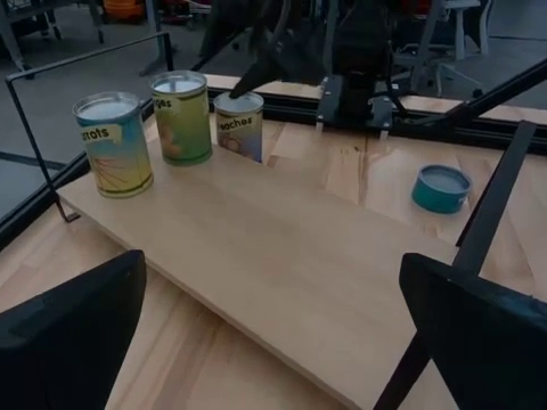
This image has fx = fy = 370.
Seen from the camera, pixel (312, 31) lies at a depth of 14.4 in.
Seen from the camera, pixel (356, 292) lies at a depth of 12.6 in.
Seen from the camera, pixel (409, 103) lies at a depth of 28.6 in.
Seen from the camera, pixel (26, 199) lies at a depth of 17.2 in.
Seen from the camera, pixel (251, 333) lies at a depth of 11.3 in.
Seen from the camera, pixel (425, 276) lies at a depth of 3.8 in.
